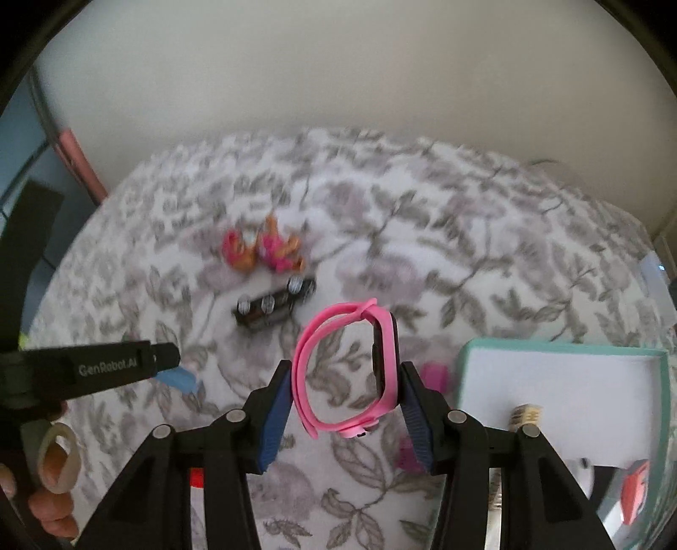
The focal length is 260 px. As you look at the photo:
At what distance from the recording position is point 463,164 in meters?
0.294

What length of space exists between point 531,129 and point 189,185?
57.4 centimetres

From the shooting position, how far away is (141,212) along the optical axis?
35.9cm

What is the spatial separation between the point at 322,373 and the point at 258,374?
0.052m

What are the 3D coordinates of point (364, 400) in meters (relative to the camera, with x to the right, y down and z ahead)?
(0.015, 0.073, 0.177)

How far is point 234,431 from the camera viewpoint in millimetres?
68

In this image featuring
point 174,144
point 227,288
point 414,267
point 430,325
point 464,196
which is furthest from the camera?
point 174,144

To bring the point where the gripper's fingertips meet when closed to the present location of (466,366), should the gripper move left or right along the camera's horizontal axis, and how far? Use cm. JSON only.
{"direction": "right", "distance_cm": 7.7}

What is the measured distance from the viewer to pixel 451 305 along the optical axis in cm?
20.3

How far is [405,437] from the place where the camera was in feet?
0.525

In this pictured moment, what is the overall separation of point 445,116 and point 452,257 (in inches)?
10.83

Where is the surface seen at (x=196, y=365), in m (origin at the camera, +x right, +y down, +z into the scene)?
(-0.132, 0.061, 0.203)

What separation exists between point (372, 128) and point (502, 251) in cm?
30.4

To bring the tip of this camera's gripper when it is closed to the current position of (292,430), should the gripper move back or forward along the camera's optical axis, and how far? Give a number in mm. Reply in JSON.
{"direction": "forward", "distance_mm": 42}

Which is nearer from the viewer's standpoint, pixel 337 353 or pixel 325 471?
pixel 325 471

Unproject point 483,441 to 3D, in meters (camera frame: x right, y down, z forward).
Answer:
(0.042, 0.043, 0.061)

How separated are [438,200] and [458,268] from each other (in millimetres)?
98

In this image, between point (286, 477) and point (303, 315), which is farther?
point (303, 315)

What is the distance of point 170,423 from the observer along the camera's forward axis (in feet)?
0.581

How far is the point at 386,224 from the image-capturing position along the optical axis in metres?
0.253

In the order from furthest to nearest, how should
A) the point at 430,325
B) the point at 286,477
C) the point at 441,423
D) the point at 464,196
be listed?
1. the point at 464,196
2. the point at 430,325
3. the point at 286,477
4. the point at 441,423

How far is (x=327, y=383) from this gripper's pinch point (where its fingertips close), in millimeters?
64

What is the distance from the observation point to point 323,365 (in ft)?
0.633

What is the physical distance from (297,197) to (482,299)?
0.230m

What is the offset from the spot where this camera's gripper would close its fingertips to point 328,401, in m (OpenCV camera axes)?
(-0.012, 0.039, 0.050)

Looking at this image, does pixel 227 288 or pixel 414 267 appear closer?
pixel 414 267

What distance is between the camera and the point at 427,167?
0.969 ft
